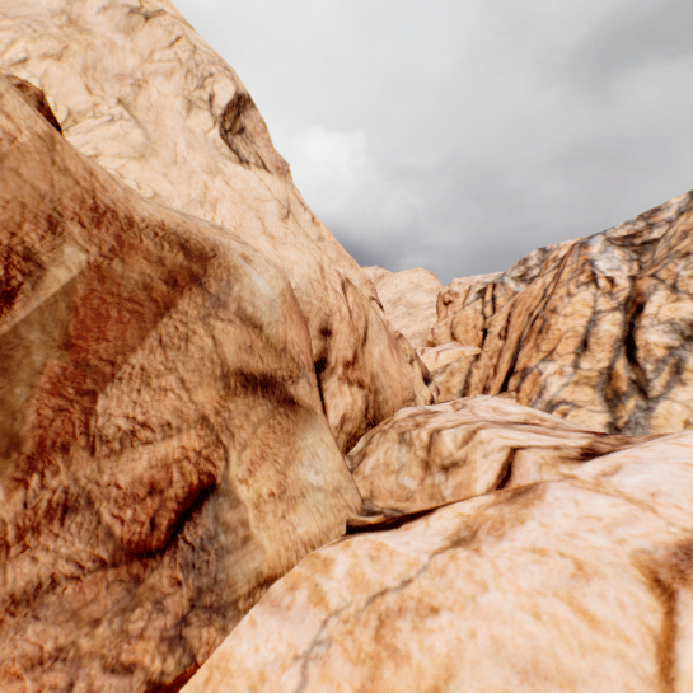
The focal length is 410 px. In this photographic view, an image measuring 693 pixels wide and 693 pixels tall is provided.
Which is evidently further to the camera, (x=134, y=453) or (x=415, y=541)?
(x=415, y=541)

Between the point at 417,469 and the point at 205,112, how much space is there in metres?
10.8

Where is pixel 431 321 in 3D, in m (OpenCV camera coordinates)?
(9.43, -2.86, 44.33)

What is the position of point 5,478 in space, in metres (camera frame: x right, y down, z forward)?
(-2.53, 0.98, 3.18)

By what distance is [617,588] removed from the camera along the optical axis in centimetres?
310

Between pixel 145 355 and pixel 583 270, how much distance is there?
18794 mm

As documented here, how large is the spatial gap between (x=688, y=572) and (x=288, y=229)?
34.3ft

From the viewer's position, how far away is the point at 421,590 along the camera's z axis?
3.93 metres

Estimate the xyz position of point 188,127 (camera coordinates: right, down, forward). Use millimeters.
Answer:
(-4028, -5625, 10423)

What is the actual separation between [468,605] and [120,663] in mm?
3074

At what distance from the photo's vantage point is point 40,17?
1065 cm

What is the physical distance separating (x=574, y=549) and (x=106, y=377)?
184 inches

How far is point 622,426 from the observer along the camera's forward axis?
1331 cm

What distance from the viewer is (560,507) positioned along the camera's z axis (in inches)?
162

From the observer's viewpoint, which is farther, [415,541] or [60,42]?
[60,42]

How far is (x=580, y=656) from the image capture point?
9.58 feet

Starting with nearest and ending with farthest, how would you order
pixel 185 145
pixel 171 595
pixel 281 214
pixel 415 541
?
pixel 171 595 < pixel 415 541 < pixel 185 145 < pixel 281 214

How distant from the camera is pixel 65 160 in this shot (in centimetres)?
423

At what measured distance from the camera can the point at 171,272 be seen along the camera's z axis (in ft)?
17.8

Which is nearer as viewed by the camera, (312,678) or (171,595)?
(312,678)

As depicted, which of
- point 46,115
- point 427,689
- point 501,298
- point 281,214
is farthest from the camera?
point 501,298

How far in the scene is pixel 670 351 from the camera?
1286 centimetres

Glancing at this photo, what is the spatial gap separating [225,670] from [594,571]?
11.7 feet
